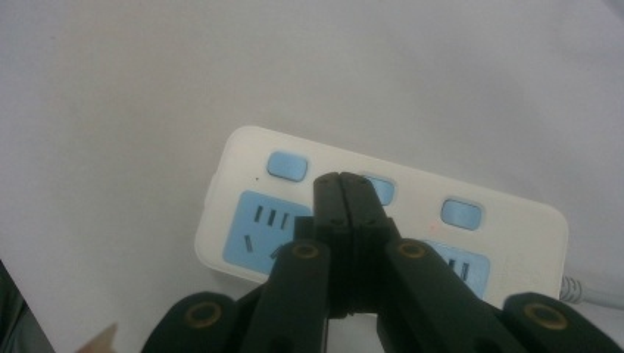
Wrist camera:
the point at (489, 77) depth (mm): 190
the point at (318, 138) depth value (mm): 185
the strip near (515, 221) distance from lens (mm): 147
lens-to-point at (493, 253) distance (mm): 144
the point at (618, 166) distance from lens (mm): 181
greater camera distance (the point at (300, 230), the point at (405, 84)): point at (405, 84)
